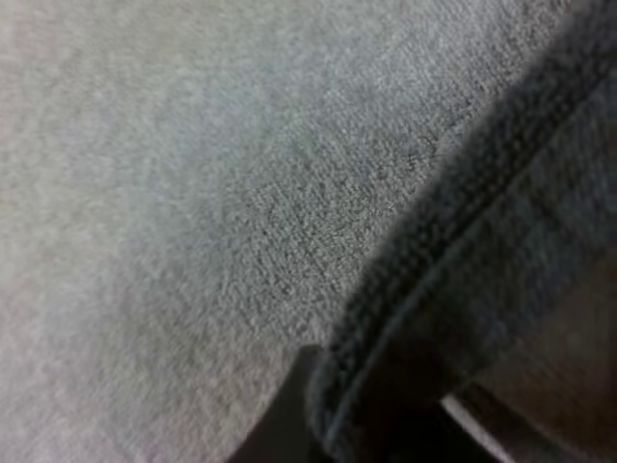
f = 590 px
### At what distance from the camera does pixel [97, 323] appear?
10.1 inches

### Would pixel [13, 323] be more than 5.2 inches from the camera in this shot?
yes

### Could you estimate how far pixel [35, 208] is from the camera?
10.5 inches

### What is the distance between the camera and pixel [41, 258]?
10.4 inches

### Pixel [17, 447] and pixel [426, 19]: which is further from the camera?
pixel [17, 447]

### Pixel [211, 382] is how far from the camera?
9.5 inches

